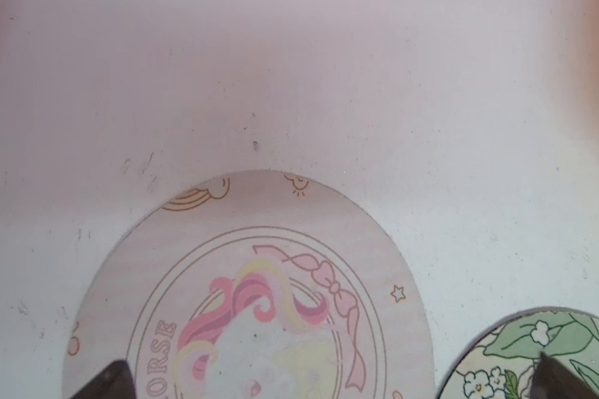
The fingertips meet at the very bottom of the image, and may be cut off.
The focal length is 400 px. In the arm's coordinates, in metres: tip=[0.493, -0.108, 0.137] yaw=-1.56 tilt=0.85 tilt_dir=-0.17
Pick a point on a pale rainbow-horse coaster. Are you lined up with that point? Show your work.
Pale rainbow-horse coaster: at (249, 350)
Spot straight below the gripper: (280, 350)
Gap right in the picture ≈ -0.015 m
Gap up in the picture ≈ 0.001 m
Picture right, in the arm's axes = (cos(yaw), sin(yaw)) = (cos(-1.56), sin(-1.56)) = (0.011, -1.000)
Picture up, in the arm's axes = (-sin(yaw), cos(yaw)) = (1.000, 0.011)
Move = gap right × picture right + gap up × picture up = -0.015 × (0.011, -1.000) + 0.001 × (1.000, 0.011) = (0.001, 0.015) m
Goal = tip + move = (0.493, -0.108) + (0.001, 0.015) = (0.494, -0.093) m
Length of the move = √(0.001² + 0.015²) = 0.015 m
Lined up (within 0.02 m)? 0.015 < 0.02, so yes
